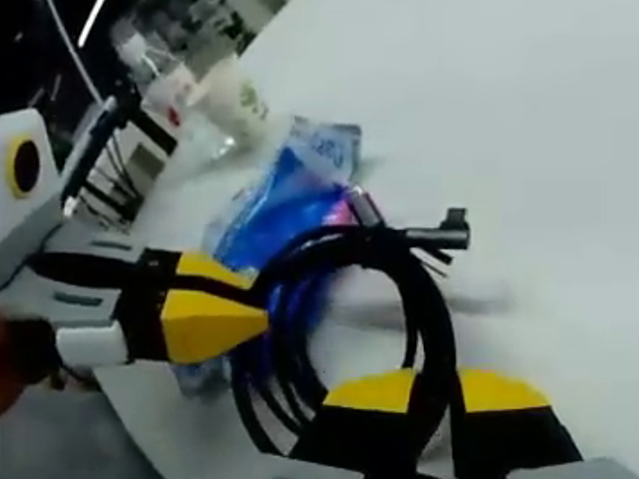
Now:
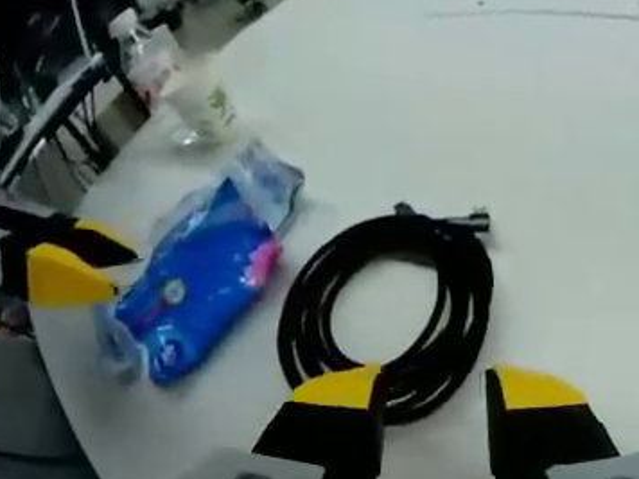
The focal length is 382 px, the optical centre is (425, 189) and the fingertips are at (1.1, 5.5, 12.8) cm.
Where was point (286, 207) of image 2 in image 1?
[349, 165]
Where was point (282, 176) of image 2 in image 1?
[339, 138]
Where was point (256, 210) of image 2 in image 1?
[320, 174]
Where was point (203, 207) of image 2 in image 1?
[261, 191]
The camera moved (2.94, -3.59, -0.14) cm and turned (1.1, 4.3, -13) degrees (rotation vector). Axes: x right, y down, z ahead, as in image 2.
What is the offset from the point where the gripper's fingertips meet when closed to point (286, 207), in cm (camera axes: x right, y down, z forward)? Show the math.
Match in image 1: (349, 165)
Lens distortion: small
With the camera's turn undone = (349, 165) rotated by (-1.1, -4.3, 13) degrees = (326, 152)
Shift in y = 152 - 207 = -55 px
Pixels from centre = 152 - 189 = -37 px
Depth = (focal length · move down - pixels from centre · move ahead) / shift = (382 · (-3.59) - (-37) · (-0.14)) / (-55) = (-1371.38 - 5.18) / (-55) = -1376.56 / (-55) = 25.0 cm
Right of the camera ≈ -9.6 cm
Down from the camera ≈ 1.3 cm
Offset = (right, down, depth) - fingertips = (-9.6, 1.3, 25.0) - (1.1, 5.5, 12.8) = (-10.7, -4.2, 12.2) cm
Would the fingertips close on that exact spot? no
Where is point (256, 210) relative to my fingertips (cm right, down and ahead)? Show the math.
Match in image 1: (320, 174)
Lens distortion: small
With the camera's turn undone = (320, 174) rotated by (-1.1, -4.3, 13) degrees = (294, 154)
Shift in y = 154 - 210 = -56 px
Pixels from centre = 154 - 189 = -35 px
Depth = (focal length · move down - pixels from centre · move ahead) / shift = (382 · (-3.59) - (-35) · (-0.14)) / (-56) = (-1371.38 - 4.9) / (-56) = -1376.28 / (-56) = 24.6 cm
Right of the camera ≈ -11.7 cm
Down from the camera ≈ 1.5 cm
Offset = (right, down, depth) - fingertips = (-11.7, 1.5, 24.6) - (1.1, 5.5, 12.8) = (-12.8, -4.0, 11.8) cm
Would the fingertips close on that exact spot? no
